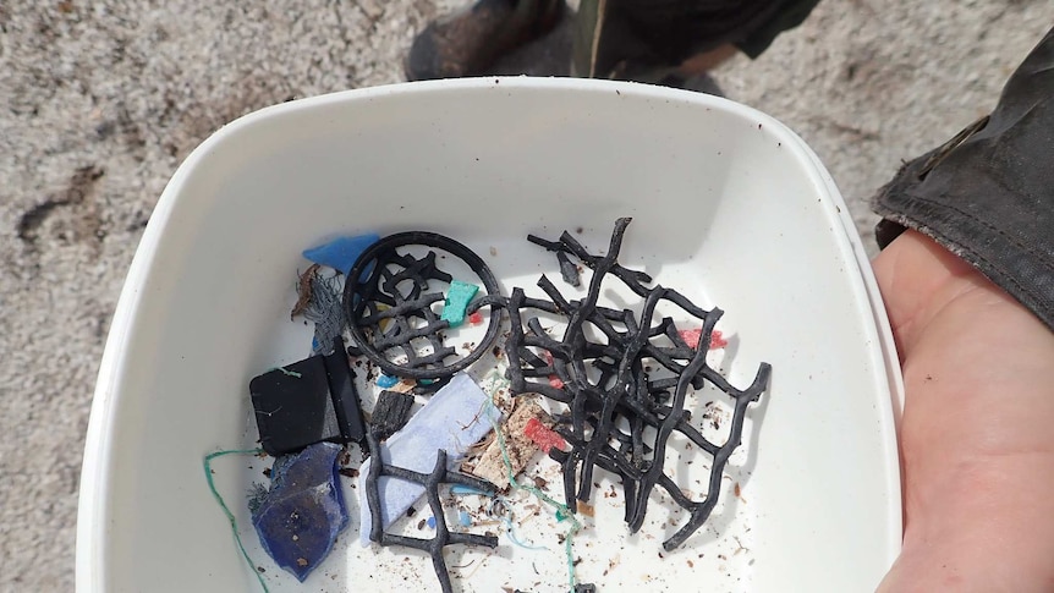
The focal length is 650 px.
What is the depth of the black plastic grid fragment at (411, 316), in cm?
16.6
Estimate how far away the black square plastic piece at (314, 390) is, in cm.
15.6
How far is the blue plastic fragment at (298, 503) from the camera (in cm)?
15.1
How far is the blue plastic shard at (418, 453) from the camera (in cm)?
15.7
